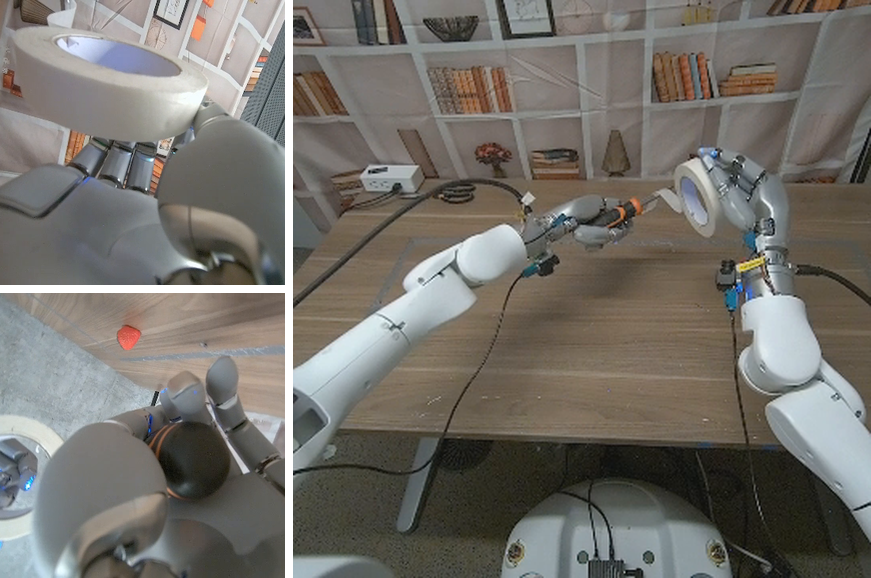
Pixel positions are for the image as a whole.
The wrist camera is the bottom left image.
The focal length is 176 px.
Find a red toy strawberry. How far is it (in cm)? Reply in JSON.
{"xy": [127, 336], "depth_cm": 36.4}
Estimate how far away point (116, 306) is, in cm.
31.8
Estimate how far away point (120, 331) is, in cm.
36.7
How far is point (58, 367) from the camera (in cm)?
72.8
